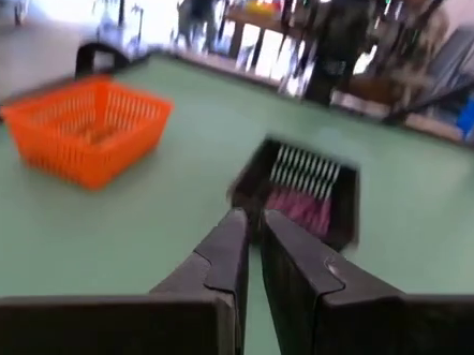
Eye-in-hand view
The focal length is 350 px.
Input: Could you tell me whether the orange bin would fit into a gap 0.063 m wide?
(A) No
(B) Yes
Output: A
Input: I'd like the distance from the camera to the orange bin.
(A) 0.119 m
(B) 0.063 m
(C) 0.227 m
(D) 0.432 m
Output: D
